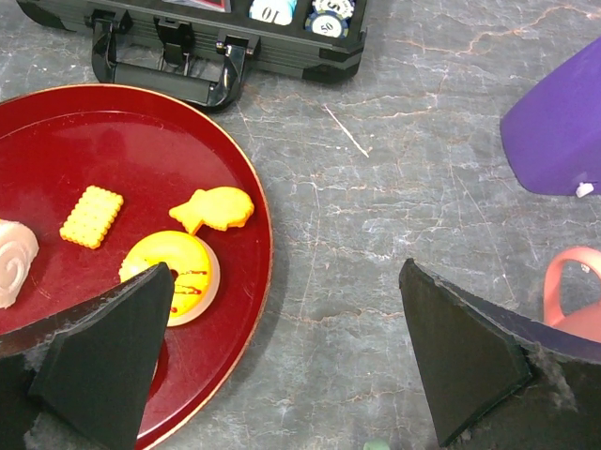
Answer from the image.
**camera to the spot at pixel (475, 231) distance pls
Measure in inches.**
13.5 inches

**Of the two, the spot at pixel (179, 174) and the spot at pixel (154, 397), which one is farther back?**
The spot at pixel (179, 174)

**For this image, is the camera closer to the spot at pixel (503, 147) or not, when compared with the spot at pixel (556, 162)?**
Nope

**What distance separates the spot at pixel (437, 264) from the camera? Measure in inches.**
12.9 inches

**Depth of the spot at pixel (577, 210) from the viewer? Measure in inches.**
14.1 inches

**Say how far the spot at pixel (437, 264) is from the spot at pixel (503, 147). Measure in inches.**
5.5 inches

